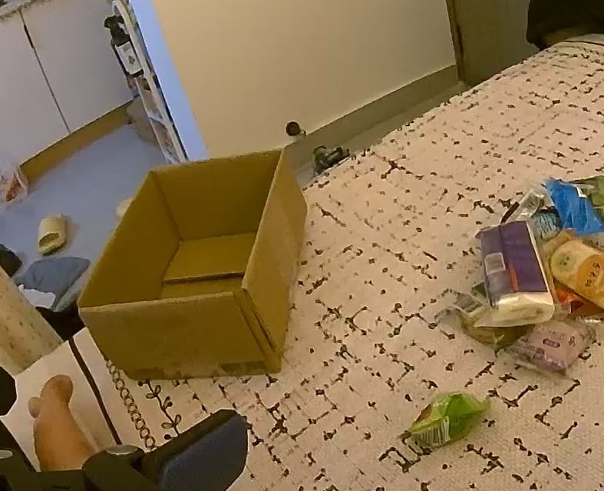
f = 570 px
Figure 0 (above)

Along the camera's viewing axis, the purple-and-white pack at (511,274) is 15.0 inches out.
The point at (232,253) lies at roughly 23.2 inches from the camera.
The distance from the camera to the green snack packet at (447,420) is 13.1 inches.
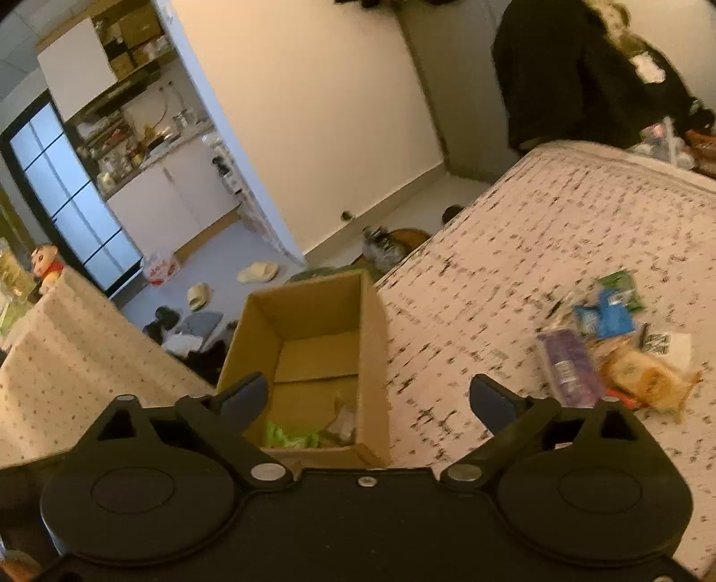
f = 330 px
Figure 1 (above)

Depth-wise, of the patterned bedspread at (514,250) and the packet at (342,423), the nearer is the packet.
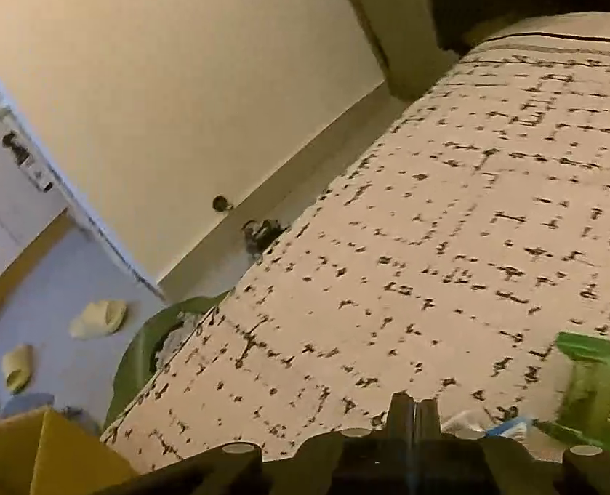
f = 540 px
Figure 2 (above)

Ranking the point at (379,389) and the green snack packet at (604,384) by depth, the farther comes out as the point at (379,389).
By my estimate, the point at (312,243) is 16.7 inches from the camera.
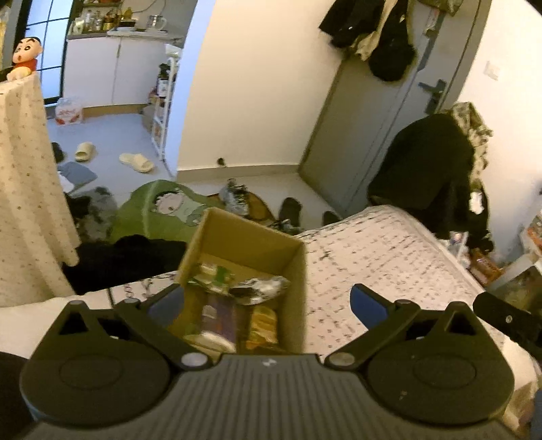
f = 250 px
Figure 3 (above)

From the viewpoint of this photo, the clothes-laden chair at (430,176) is 26.2 inches away.
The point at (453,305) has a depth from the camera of 3.0 inches.
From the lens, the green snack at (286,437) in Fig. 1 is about 12.6 inches away.
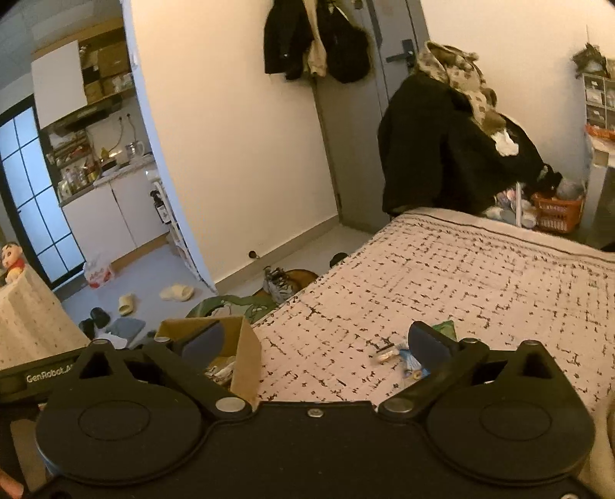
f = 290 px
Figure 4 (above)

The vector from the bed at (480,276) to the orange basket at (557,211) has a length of 12.1 inches.
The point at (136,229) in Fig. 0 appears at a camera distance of 21.5 inches.
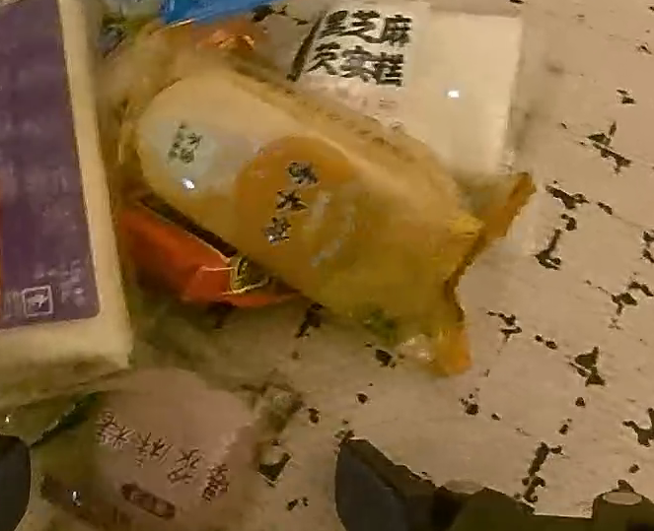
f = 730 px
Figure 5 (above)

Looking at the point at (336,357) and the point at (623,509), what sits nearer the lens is the point at (623,509).
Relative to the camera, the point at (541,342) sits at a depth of 6.6 inches.
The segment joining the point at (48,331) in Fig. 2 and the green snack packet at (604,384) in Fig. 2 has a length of 71.2 inches.
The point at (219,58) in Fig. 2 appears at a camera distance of 52.0 inches.
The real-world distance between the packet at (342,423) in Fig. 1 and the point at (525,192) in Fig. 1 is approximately 18.2 inches.
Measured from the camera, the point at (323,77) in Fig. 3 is 53.6 inches away.
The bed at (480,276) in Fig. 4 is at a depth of 18.7 inches.
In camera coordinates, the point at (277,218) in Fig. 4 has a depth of 62.2 inches.
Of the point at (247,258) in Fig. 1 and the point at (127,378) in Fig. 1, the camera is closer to the point at (127,378) in Fig. 1.
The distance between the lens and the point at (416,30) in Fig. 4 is 34.2 inches.
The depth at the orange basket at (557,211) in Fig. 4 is 19.7 inches.
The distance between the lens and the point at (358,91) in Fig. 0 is 68.1 inches.
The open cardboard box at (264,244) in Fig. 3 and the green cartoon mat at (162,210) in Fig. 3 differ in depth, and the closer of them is the open cardboard box.
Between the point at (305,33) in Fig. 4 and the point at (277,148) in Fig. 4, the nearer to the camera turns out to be the point at (305,33) in Fig. 4.
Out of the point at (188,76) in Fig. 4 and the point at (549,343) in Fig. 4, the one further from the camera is the point at (188,76) in Fig. 4.
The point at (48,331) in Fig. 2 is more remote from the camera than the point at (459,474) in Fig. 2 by 63.1 inches.
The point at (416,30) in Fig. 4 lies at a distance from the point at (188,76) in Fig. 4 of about 40.4 inches.
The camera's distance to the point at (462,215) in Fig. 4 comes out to 26.2 inches.
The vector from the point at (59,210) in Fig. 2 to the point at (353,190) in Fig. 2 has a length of 85.5 inches.
